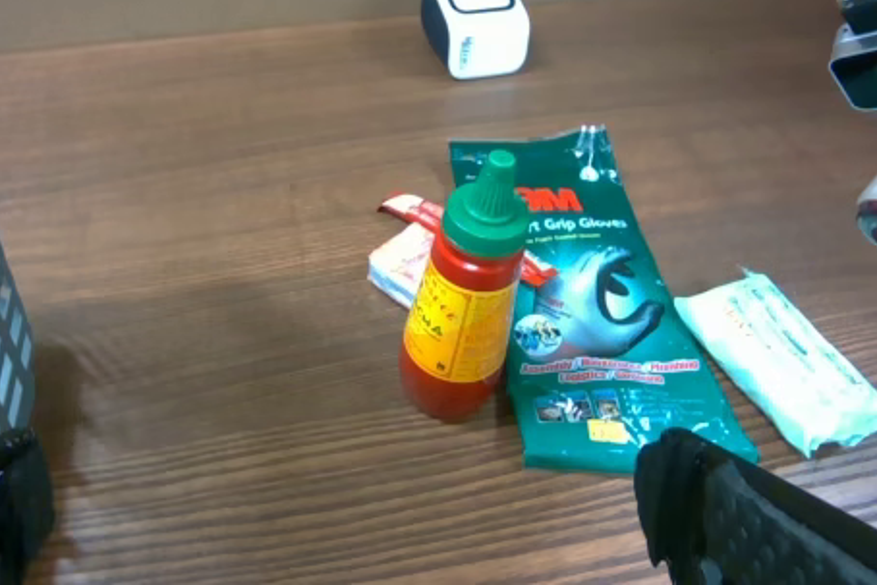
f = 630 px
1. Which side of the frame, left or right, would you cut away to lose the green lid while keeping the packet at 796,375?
left
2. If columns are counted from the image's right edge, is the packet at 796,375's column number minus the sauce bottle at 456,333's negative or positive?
negative
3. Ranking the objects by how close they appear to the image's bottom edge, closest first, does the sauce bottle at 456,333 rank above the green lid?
yes
